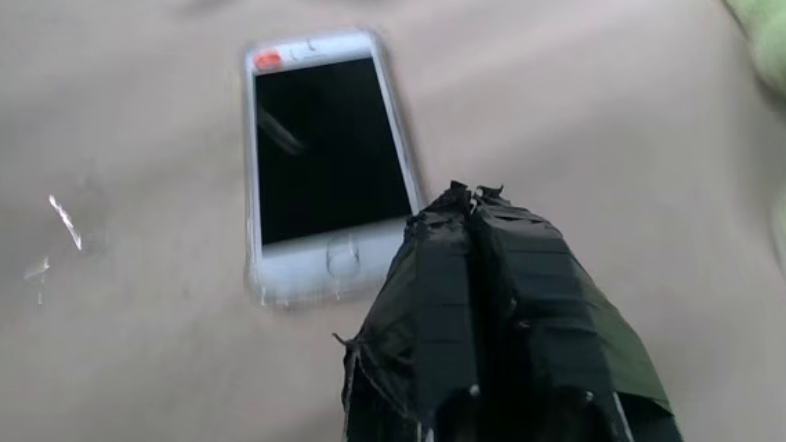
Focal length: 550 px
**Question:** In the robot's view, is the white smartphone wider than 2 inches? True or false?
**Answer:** true

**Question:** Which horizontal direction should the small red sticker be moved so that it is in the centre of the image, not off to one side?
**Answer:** right

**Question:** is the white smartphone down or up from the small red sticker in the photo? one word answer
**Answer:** down

